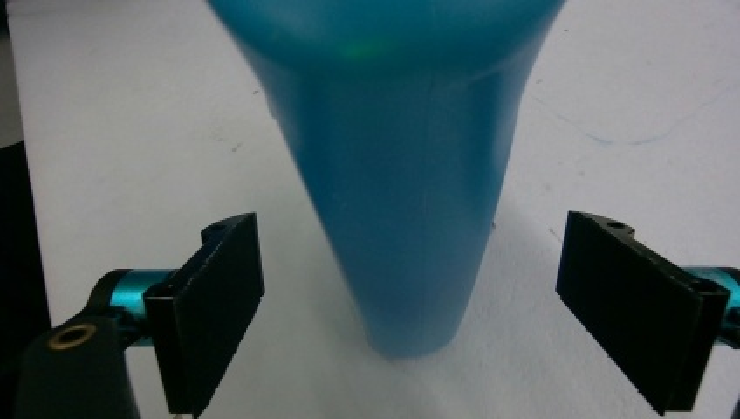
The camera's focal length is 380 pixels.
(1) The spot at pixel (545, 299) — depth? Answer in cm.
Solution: 17.5cm
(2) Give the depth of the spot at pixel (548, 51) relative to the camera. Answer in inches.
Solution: 10.5in
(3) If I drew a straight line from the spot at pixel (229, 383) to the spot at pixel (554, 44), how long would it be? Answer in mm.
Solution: 293mm
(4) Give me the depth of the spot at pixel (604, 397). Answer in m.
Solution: 0.152m
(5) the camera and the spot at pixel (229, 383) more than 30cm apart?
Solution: No
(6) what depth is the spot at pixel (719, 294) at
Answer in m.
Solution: 0.062m
